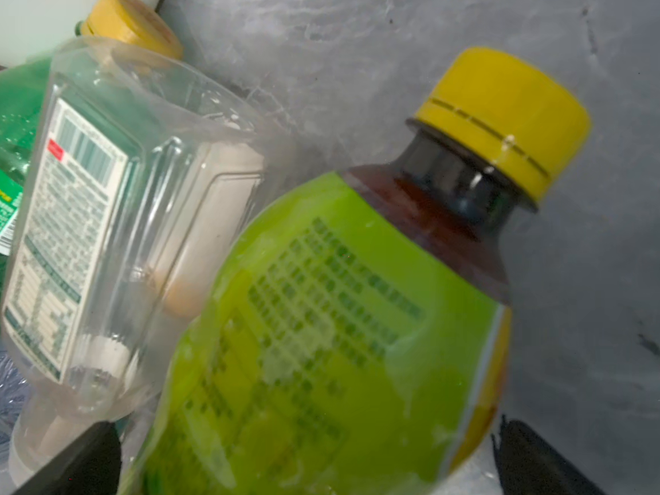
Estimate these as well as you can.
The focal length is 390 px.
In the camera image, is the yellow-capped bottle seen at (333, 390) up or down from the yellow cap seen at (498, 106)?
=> Down
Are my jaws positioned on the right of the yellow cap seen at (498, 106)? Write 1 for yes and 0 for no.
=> 0
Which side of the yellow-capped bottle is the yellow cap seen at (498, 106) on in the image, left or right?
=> Right
